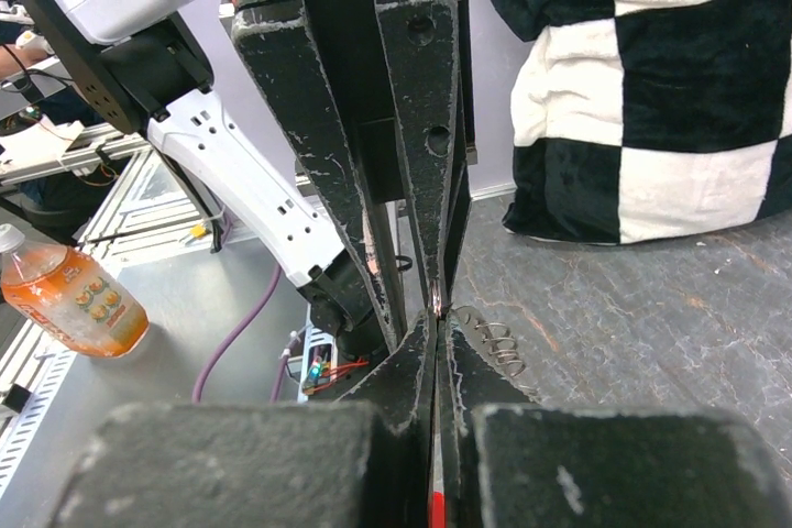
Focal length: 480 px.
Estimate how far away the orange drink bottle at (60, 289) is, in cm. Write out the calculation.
Real size ≈ 9.6 cm
Opposite edges: (37, 322), (86, 256)
Size in the image = √((86 − 37)² + (322 − 256)²) = 82 px
Depth = focal length × real size ÷ size in the image = 480 × 9.6 ÷ 82 = 56.2 cm
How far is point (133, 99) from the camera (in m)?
0.387
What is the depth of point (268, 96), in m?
0.134
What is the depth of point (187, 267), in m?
0.744
